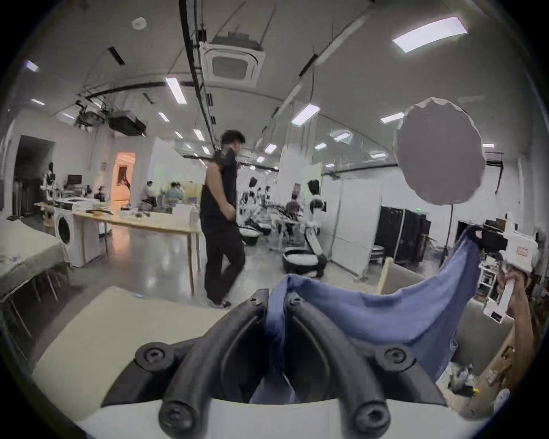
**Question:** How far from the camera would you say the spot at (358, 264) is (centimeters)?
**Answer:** about 266.8 cm

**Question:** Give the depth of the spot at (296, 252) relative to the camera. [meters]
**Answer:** about 2.642 m

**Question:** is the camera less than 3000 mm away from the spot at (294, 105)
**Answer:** no

